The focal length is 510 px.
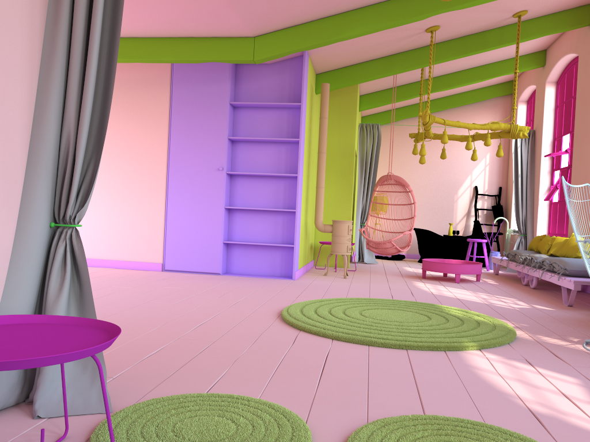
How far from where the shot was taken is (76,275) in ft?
7.68

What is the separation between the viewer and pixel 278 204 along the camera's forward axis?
277 inches

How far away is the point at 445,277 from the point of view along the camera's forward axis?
8.08 metres

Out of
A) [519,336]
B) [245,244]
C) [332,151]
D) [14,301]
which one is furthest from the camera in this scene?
[332,151]

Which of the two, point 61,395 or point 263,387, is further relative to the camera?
point 263,387

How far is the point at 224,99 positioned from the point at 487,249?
6.43m

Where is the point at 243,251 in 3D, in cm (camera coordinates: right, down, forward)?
(-72, 34, 712)

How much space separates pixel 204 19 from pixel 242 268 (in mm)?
3250

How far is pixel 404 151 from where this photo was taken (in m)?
11.9

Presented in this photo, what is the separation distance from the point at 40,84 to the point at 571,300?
5.55 metres

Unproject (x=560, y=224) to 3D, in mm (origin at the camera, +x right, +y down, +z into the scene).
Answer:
(4562, -37, 8767)

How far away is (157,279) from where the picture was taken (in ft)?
20.2

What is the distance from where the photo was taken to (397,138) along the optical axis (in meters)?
11.9

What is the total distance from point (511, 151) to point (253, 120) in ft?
22.6

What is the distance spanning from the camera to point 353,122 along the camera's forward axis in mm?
8815

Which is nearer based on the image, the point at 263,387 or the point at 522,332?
the point at 263,387

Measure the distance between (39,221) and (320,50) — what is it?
5.48m

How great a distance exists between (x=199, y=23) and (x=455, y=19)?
11.3 ft

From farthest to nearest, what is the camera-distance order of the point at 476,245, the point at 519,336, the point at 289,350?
the point at 476,245 > the point at 519,336 > the point at 289,350

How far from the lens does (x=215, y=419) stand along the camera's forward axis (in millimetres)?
2013

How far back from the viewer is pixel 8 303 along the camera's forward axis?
2108 millimetres

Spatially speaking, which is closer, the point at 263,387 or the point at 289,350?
the point at 263,387

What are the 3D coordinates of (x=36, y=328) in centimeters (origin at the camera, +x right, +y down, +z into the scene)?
(-87, 34, 172)
